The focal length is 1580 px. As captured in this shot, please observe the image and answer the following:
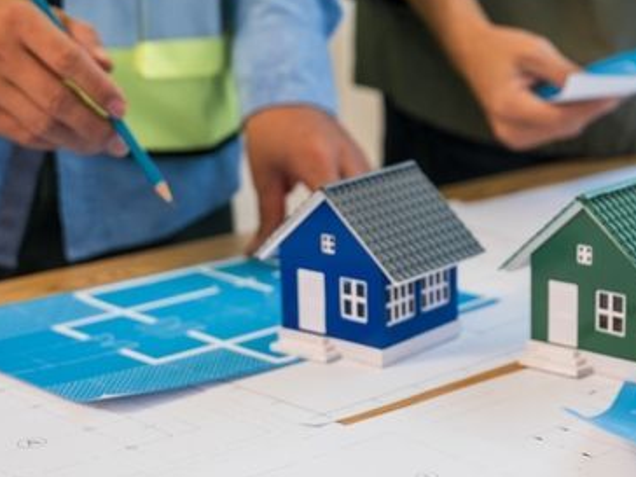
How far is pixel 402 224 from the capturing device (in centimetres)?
116

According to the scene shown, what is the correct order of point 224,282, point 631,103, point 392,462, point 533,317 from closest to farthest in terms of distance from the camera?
point 392,462
point 533,317
point 224,282
point 631,103

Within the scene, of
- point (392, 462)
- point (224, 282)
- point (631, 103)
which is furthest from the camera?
point (631, 103)

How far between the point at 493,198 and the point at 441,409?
24.9 inches

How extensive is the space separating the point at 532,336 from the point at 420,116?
78cm

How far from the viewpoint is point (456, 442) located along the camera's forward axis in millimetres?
977

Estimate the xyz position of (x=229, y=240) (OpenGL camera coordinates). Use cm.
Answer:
(-8, 0, -151)

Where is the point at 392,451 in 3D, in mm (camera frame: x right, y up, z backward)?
(45, -131, -964)

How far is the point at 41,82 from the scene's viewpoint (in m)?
1.19

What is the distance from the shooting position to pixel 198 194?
1.55m

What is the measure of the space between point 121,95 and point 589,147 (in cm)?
76

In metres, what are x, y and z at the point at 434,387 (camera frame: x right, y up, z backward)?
(0.08, -0.10, -1.09)

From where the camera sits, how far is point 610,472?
92cm

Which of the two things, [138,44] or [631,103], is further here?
[631,103]

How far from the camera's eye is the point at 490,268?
140cm

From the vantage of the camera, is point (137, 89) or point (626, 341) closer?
point (626, 341)

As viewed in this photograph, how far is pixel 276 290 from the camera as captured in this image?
132 centimetres

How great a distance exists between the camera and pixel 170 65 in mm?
1468

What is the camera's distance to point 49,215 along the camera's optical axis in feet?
4.86

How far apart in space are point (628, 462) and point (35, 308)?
549 millimetres

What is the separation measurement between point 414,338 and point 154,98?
0.43m

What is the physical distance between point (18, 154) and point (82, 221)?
9 centimetres

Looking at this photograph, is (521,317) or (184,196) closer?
(521,317)
